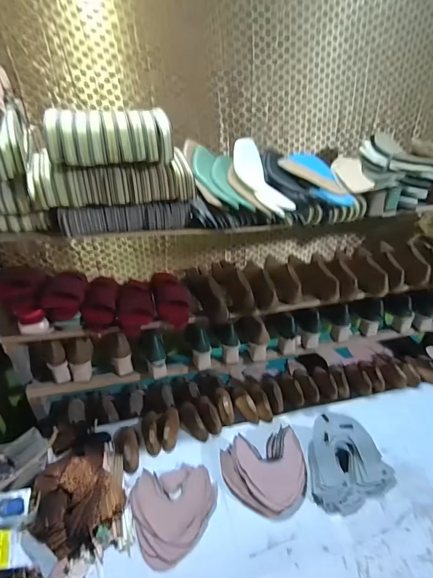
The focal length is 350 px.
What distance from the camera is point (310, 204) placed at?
0.841 m

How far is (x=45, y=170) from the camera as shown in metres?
0.672

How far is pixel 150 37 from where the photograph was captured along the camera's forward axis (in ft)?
3.058

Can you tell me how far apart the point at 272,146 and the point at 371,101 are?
35.5cm

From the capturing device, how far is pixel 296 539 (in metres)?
0.745

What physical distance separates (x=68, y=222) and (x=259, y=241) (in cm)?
74.3

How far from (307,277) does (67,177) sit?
71.7cm

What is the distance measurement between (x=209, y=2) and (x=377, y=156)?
0.584m

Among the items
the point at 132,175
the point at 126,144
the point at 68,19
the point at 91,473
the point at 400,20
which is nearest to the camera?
the point at 126,144

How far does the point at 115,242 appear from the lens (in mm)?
1174

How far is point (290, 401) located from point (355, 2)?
1.155m

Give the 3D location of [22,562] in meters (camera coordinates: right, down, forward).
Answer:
(-0.391, 0.552, 0.667)

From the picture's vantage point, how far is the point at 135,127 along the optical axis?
655mm

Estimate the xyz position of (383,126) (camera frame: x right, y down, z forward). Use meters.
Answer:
(0.559, -0.538, 1.204)

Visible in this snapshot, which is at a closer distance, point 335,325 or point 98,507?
point 98,507

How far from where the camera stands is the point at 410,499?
0.830 metres

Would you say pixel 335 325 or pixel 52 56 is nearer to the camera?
pixel 52 56

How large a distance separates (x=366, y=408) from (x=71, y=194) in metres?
1.027

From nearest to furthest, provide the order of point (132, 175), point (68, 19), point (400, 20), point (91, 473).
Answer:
point (132, 175)
point (91, 473)
point (68, 19)
point (400, 20)

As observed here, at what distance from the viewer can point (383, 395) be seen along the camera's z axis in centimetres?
111.4

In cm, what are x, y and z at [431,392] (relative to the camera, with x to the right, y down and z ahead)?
(71.7, 35.0, 113.7)

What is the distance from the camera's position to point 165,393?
1.173 meters

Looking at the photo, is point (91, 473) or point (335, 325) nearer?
point (91, 473)
